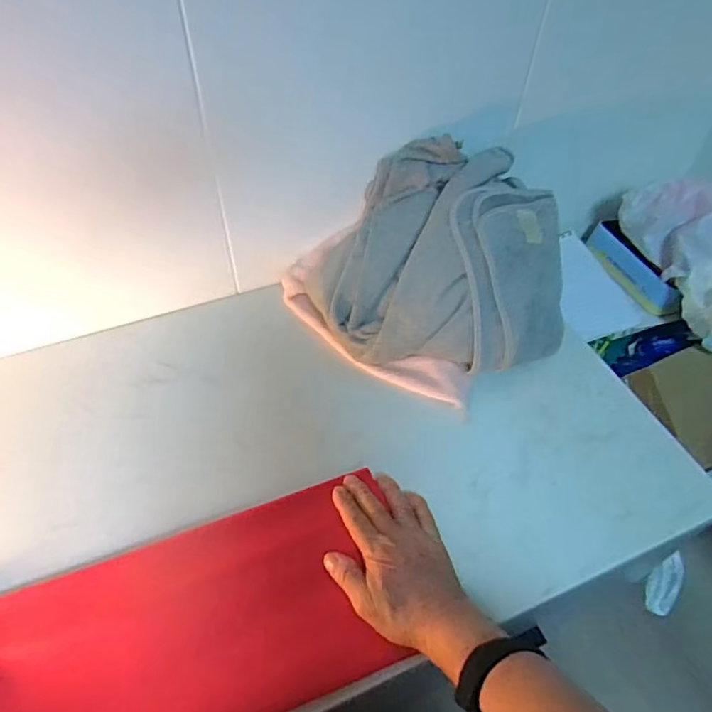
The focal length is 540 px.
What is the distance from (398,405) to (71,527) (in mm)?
360

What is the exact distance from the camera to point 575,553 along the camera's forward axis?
0.543 meters

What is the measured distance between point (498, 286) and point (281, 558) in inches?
14.62

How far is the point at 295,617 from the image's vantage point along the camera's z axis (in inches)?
19.22

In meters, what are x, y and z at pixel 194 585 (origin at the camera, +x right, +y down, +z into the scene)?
(-0.147, 0.209, 0.496)

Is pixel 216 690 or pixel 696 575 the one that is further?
pixel 696 575

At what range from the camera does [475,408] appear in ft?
2.068

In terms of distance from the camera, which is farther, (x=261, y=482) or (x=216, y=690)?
(x=261, y=482)

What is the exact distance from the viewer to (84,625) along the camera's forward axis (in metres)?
0.464

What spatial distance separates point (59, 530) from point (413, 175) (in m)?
0.546

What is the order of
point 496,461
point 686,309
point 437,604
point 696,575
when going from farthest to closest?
point 696,575, point 686,309, point 496,461, point 437,604

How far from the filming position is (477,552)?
1.733 ft

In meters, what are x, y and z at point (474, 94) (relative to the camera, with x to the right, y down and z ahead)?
(0.147, -0.325, 0.678)

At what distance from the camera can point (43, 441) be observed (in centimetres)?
58.4

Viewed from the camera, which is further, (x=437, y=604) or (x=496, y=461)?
(x=496, y=461)

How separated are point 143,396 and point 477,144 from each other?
52.3cm

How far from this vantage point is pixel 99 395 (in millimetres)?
625

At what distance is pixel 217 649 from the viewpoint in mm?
478

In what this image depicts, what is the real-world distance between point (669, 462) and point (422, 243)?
0.366m

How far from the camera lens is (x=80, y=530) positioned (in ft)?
1.748

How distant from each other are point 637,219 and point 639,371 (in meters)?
0.224

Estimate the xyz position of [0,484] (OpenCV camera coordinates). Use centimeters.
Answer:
(-36.5, 13.2, 55.9)

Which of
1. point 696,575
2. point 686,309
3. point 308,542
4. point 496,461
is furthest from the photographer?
point 696,575
